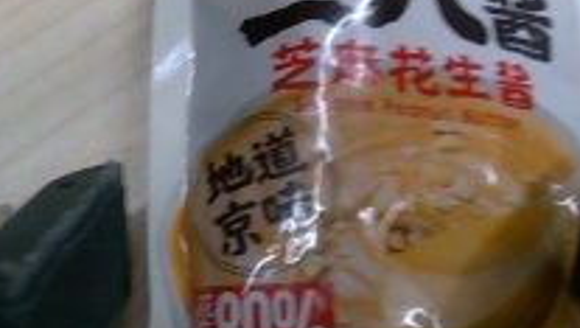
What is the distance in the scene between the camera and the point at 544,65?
10.8 cm

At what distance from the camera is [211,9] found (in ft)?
0.357

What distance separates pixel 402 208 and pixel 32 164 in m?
0.067

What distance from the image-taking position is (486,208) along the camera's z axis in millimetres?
93

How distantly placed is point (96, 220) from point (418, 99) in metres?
0.052

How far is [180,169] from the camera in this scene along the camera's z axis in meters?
0.103

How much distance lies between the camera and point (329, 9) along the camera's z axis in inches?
3.99

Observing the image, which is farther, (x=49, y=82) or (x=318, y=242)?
(x=49, y=82)

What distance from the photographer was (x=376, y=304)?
8.7 cm

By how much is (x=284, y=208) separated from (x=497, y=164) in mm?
35

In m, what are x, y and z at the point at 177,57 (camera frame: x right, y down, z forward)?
(-0.021, -0.019, 0.112)

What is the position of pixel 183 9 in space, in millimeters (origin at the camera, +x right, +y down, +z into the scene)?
(-20, -29, 113)

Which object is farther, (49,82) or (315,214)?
(49,82)

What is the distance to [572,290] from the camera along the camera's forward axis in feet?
0.307

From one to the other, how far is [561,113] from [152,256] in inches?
2.93

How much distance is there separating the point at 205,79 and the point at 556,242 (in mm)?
64

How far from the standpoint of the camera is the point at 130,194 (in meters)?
0.110

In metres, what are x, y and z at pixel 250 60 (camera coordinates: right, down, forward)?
(-0.007, -0.017, 0.102)

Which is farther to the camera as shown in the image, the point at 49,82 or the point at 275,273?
the point at 49,82

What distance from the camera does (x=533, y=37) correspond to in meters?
0.109
